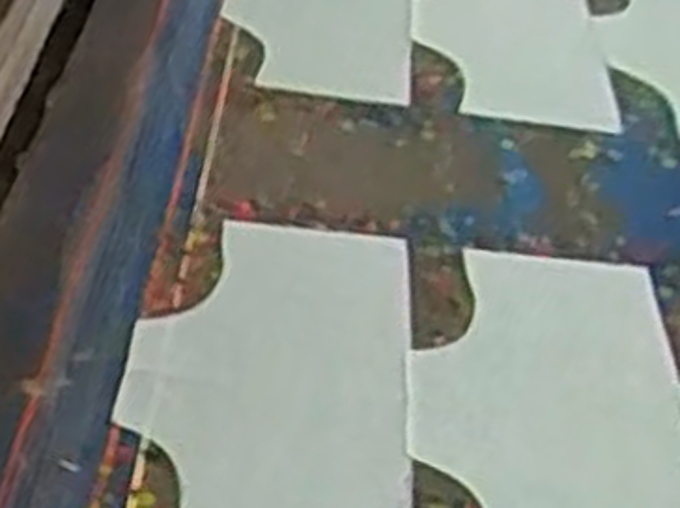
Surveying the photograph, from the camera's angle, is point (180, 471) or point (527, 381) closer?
point (180, 471)

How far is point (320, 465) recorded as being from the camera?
0.655 metres

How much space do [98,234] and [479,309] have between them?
0.794 feet

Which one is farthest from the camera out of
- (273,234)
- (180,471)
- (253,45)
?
(253,45)

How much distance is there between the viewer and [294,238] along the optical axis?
821 millimetres

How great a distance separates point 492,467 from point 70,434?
8.45 inches

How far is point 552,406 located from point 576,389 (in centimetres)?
2.1

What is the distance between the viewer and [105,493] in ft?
2.025

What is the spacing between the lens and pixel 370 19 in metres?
1.226

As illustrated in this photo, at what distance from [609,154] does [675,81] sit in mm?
167

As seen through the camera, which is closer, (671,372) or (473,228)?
(671,372)

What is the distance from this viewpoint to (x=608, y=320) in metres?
0.791

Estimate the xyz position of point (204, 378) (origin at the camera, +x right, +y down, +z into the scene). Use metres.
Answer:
(-0.072, 0.066, 0.691)

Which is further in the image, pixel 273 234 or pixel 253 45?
pixel 253 45

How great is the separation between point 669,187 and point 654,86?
6.81 inches

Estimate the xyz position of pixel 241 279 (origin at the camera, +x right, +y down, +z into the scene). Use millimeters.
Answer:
(-58, 15, 779)

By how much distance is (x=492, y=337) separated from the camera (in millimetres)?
761

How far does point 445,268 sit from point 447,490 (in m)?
0.207

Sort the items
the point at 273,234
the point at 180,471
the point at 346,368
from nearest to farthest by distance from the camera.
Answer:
1. the point at 180,471
2. the point at 346,368
3. the point at 273,234

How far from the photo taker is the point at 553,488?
26.34 inches

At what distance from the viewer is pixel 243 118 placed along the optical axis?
94.5cm

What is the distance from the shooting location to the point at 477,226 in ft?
2.839

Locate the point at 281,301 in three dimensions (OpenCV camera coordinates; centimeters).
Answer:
(-3.4, 2.8, 76.4)
